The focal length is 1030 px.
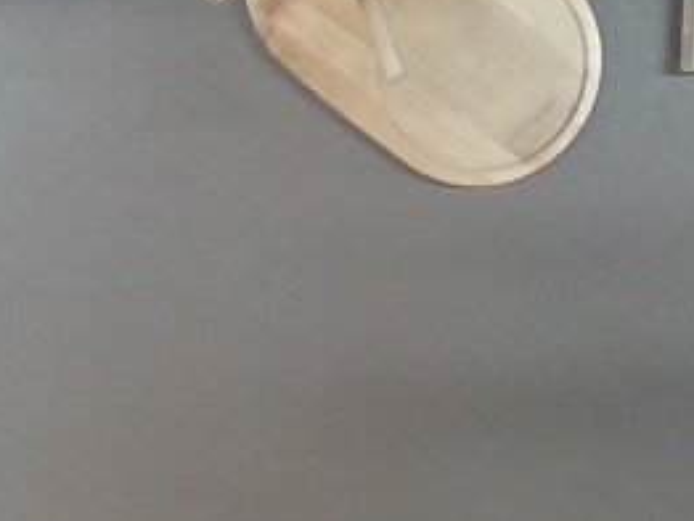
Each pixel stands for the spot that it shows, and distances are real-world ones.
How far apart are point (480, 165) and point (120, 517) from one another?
0.304 m

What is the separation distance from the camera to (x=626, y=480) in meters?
0.658

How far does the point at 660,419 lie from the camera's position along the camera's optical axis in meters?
0.656

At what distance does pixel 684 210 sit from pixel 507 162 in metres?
0.114

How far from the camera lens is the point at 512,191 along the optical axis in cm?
62.8

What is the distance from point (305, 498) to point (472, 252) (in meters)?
0.181

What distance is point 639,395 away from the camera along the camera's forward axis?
2.141 ft

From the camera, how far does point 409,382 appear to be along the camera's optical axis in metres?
0.633

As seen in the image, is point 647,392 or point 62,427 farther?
point 647,392

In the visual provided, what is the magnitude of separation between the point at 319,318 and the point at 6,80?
0.759 feet

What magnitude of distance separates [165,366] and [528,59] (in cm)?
27.6

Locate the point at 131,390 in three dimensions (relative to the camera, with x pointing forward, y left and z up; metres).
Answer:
(0.610, 0.131, -0.079)

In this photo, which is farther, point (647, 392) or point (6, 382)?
point (647, 392)

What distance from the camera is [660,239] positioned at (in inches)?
25.33

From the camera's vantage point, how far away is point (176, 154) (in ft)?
1.967

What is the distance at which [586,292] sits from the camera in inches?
25.24

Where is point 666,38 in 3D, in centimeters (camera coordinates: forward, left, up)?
(63.1, -18.2, 12.8)

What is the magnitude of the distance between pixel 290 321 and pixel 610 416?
8.11 inches

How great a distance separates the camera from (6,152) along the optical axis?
58.6 cm

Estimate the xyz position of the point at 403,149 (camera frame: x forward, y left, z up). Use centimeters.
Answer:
(60.7, -3.1, 6.3)
